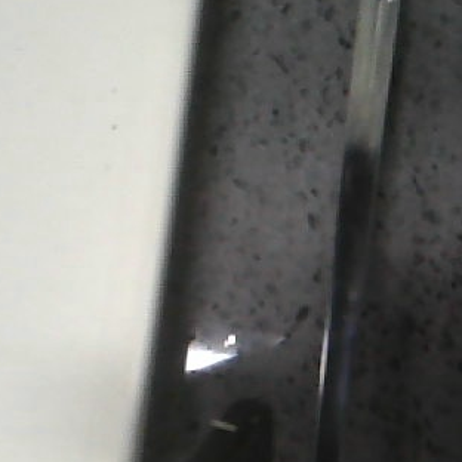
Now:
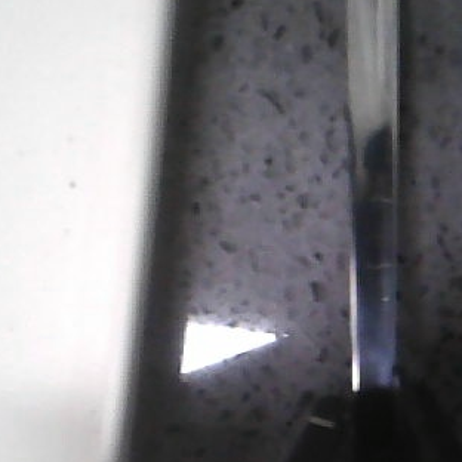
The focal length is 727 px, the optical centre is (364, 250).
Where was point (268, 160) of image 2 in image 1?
[275, 112]
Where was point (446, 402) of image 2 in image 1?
[418, 314]
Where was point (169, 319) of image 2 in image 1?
[189, 245]
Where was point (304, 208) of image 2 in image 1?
[303, 151]
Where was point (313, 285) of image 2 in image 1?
[309, 216]
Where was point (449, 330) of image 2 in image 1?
[421, 254]
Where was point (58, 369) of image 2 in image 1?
[93, 283]
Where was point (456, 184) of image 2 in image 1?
[427, 133]
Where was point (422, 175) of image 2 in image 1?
[400, 126]
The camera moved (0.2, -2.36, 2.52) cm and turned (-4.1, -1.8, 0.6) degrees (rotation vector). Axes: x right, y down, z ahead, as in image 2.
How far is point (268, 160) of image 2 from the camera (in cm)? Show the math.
In image 1: (275, 112)
Lens distortion: small
Corrected for the turn = (275, 112) rotated by (4.1, 1.8, -0.6) degrees = (295, 59)
Shift in y = 59 − 160 = -101 px
Pixels from centre = 59 − 250 = -191 px
Depth = (focal length × move down − pixels from centre × move ahead) ÷ shift = (727 × (-2.36) − (-191) × 2.52) ÷ (-101) = (-1715.72 − (-481.32)) ÷ (-101) = -1234.4 ÷ (-101) = 12.2 cm
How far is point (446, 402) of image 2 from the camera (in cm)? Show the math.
In image 1: (418, 314)
Lens distortion: small
Corrected for the turn = (418, 314) rotated by (4.1, 1.8, -0.6) degrees = (441, 261)
Shift in y = 261 − 402 = -141 px
Pixels from centre = 261 − 250 = 11 px
Depth = (focal length × move down − pixels from centre × move ahead) ÷ shift = (727 × (-2.36) − 11 × 2.52) ÷ (-141) = (-1715.72 − 27.72) ÷ (-141) = -1743.44 ÷ (-141) = 12.4 cm
